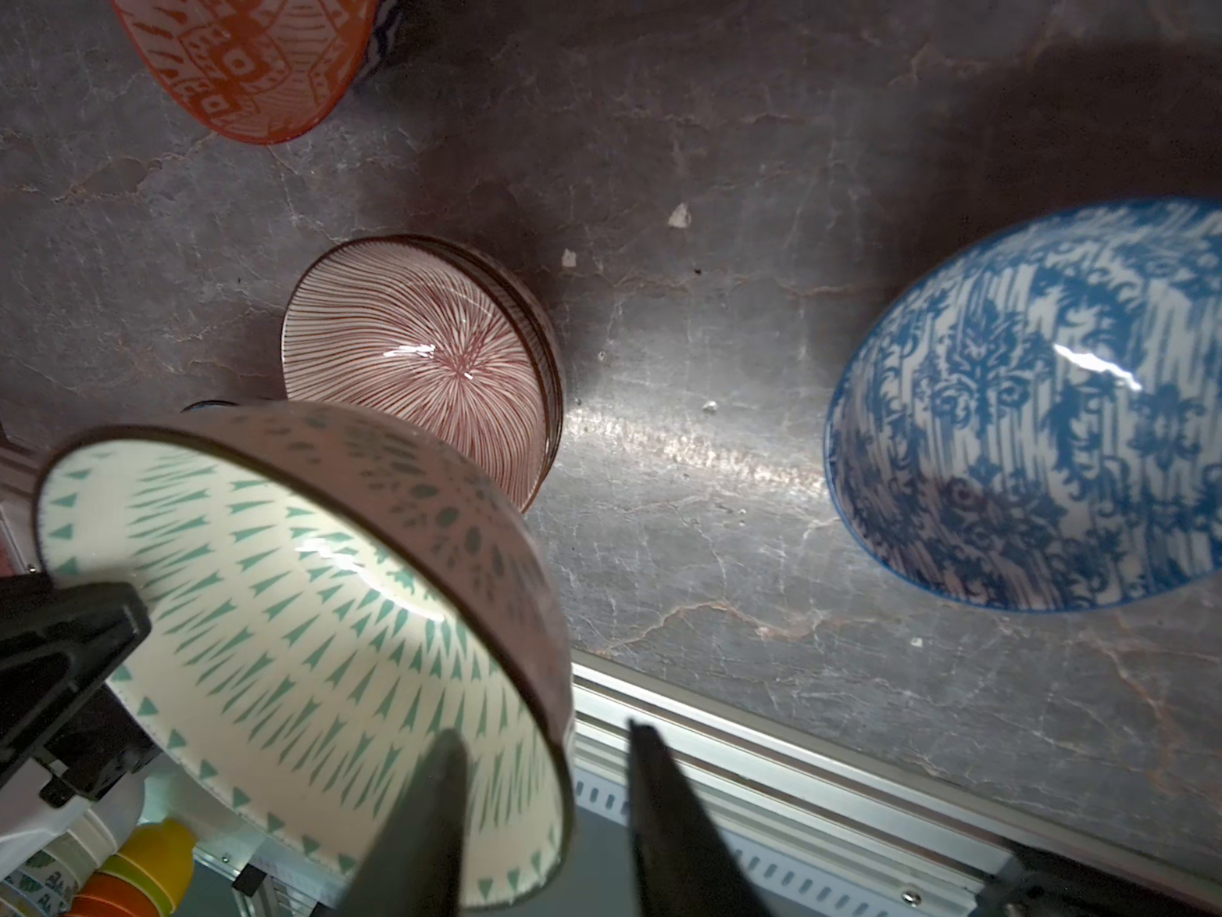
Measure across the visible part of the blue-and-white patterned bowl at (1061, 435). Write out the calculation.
Physical size ≈ 11.5 cm
Opposite edges: (1062, 213), (1062, 609)
Size in the image = 609 - 213 = 396 px
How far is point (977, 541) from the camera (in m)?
0.19
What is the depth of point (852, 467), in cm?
18.5
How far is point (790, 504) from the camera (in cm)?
24.3
